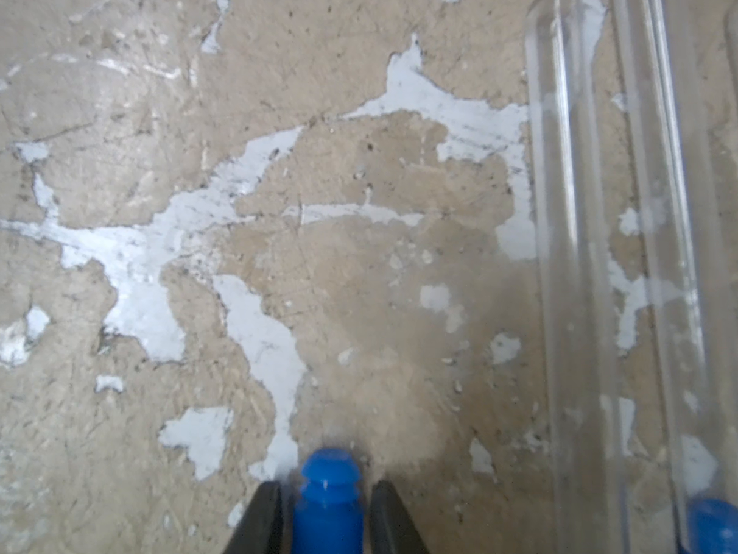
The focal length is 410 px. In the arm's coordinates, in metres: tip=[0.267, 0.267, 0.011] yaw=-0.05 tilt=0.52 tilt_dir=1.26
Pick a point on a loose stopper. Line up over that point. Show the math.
Loose stopper: pixel (327, 517)
Going straight down, the gripper lands at: (327, 507)
Error right in the image ≈ 0.000 m
Error up in the image ≈ 0.002 m
Image right, in the arm's axes = (cos(yaw), sin(yaw)) = (cos(-0.05), sin(-0.05)) = (0.999, -0.050)
Image up, in the arm's axes = (-sin(yaw), cos(yaw)) = (0.050, 0.999)
Move = error right × image right + error up × image up = 0.000 × (0.999, -0.050) + 0.002 × (0.050, 0.999) = (0.000, 0.002) m
New position = tip + move = (0.267, 0.267) + (0.000, 0.002) = (0.267, 0.269) m
Distance to move = √(0.000² + 0.002²) = 0.002 m
Lined up before moving (within 0.02 m)? 0.002 < 0.02, so yes
